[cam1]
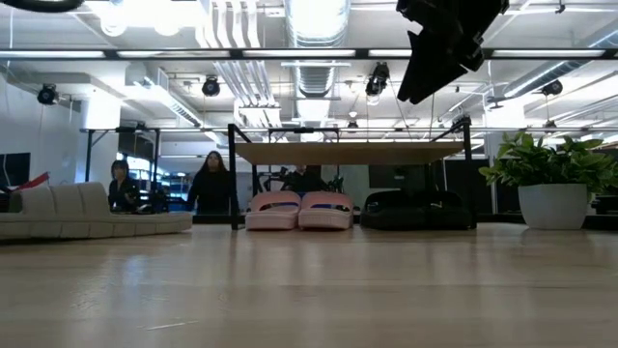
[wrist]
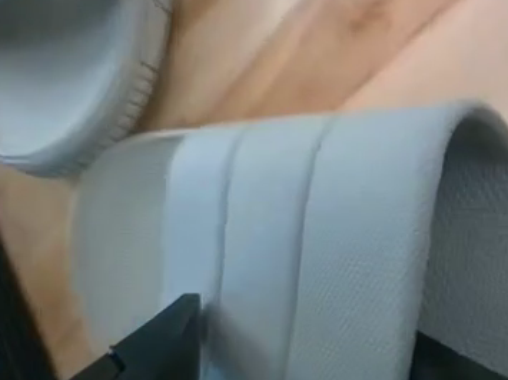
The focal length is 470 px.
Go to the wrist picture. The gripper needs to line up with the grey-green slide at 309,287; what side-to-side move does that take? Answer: 0.5 centimeters right
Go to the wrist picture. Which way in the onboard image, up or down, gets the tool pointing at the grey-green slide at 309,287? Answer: Up
